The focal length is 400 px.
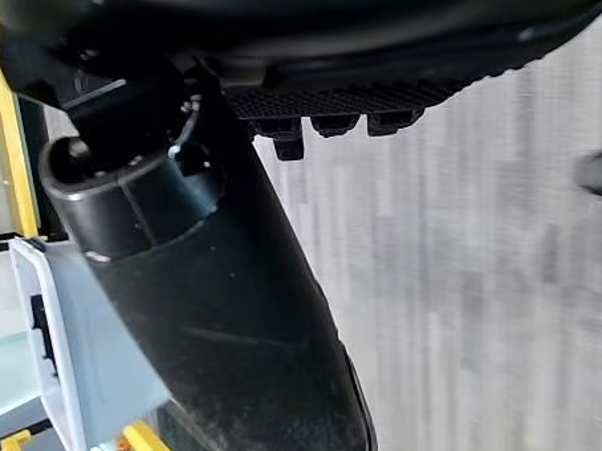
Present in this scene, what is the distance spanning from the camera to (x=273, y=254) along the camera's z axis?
68 mm

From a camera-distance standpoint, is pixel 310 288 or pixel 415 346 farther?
pixel 415 346

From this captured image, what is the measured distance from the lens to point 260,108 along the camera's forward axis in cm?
8.0

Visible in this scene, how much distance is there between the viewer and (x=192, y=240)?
0.061 metres

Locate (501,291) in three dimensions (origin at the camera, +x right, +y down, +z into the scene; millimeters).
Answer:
(307, 101, 631)

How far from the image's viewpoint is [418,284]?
0.733 m

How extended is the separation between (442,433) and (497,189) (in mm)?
451

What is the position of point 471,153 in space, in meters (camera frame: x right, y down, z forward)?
(0.264, -0.112, 0.633)

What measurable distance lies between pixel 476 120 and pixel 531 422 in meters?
0.466

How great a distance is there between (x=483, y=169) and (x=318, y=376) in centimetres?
62.2

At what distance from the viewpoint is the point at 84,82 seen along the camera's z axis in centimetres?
5.7

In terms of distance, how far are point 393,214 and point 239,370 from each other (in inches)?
27.92

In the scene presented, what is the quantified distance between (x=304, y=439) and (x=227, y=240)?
0.147 ft

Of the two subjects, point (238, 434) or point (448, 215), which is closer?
point (238, 434)

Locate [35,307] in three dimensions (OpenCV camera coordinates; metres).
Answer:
(-0.778, 0.238, 1.149)

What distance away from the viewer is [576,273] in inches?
21.95

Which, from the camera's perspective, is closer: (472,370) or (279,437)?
(279,437)

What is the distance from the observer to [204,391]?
0.236ft

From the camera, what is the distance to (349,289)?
859 mm

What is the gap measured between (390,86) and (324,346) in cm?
4.9

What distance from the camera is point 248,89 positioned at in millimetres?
66
